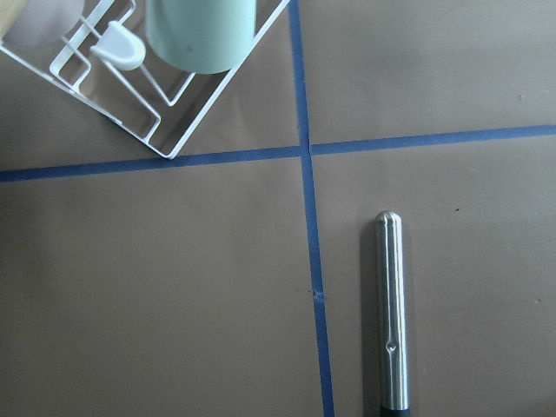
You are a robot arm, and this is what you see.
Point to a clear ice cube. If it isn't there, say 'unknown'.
unknown
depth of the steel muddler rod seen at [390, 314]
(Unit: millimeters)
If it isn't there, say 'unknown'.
353
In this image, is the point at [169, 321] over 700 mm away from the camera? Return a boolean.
false
